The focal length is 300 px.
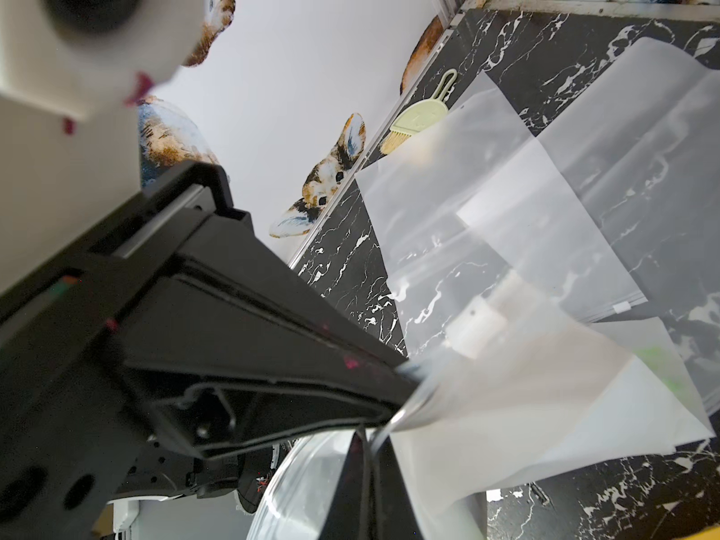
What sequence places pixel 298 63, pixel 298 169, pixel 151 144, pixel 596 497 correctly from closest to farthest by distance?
pixel 596 497, pixel 151 144, pixel 298 63, pixel 298 169

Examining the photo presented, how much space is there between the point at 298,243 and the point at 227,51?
346 millimetres

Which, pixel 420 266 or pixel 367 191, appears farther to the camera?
pixel 367 191

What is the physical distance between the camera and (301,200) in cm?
64.6

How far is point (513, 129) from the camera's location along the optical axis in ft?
1.282

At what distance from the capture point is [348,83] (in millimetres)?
561

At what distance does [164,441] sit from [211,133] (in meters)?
0.517

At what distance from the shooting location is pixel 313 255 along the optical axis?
59.8cm

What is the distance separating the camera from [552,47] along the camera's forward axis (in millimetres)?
396

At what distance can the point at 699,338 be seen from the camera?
23.5 cm

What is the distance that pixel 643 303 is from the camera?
0.865 ft

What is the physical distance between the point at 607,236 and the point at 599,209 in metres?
0.031

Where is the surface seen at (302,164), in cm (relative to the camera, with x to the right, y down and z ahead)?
(-11.2, -19.4, 60.5)

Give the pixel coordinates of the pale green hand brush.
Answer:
(417, 121)

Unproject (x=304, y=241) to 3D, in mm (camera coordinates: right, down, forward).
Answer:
(-122, -58, 678)

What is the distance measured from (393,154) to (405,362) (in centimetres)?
46.0

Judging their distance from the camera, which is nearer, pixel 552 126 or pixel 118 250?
pixel 118 250

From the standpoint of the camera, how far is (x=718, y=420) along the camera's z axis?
21.7 cm
